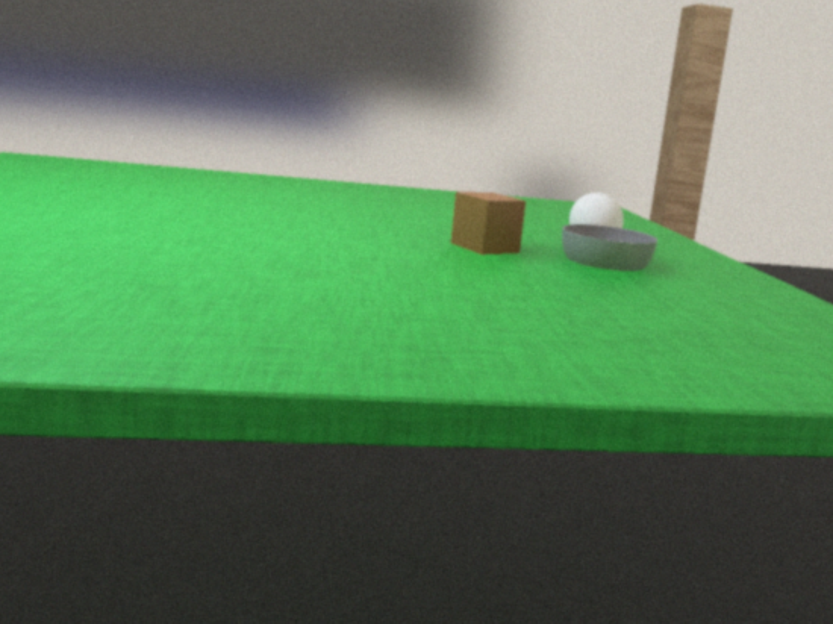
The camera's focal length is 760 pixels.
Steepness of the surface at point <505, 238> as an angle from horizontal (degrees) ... 90
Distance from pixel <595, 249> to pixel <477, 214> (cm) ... 13.6
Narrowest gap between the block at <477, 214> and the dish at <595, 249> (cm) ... 4.6
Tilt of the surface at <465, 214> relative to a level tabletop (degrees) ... 90
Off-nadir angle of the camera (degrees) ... 74
